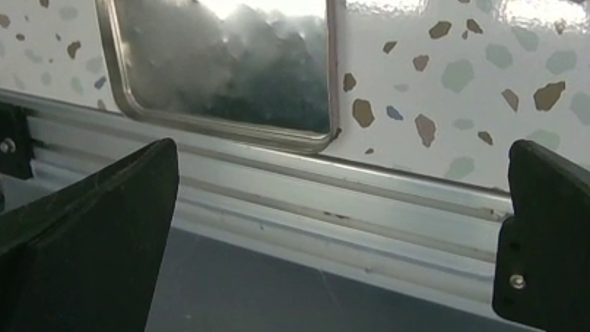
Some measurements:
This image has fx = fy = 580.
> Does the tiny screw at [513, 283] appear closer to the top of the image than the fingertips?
no
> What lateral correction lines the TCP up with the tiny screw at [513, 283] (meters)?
0.100 to the right
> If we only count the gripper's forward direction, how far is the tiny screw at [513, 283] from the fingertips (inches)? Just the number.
1.8
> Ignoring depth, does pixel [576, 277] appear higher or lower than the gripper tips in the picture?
lower
